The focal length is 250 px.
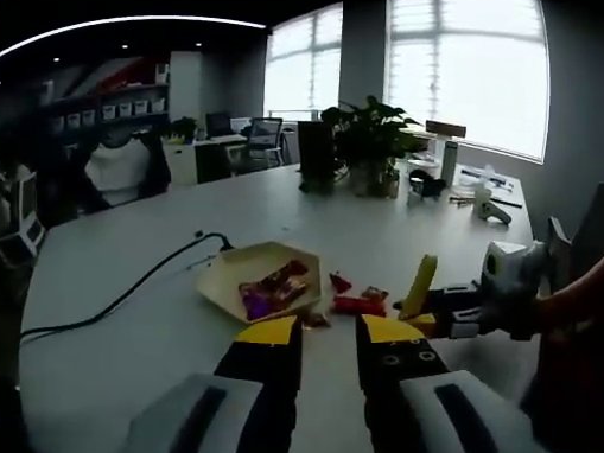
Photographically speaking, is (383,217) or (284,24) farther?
(284,24)

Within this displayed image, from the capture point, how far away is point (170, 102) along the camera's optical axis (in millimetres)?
3799

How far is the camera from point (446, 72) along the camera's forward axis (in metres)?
1.753

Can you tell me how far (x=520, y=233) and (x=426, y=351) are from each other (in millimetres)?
809

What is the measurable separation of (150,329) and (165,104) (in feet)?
15.790

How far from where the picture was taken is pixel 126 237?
22.21 inches

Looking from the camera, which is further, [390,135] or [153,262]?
[390,135]

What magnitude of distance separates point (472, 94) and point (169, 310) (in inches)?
101.24

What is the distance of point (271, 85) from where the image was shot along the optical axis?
3.644 meters

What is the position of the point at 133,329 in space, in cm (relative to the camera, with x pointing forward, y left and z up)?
(30.3, 26.9, -16.5)

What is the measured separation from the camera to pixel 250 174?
1.169m

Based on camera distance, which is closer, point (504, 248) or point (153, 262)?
point (504, 248)

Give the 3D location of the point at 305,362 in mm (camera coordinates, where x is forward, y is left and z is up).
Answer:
(286, 0, -174)

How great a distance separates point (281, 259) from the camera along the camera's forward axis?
1.599ft

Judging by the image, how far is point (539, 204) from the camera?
1448 mm

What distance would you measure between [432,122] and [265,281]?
5.579 feet

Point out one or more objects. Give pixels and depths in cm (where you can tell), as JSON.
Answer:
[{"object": "black cable", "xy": [135, 286]}, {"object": "white table", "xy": [121, 352]}, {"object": "shallow cardboard container", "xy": [254, 275], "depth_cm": 45.3}]

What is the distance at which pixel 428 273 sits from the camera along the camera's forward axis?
24.5 centimetres
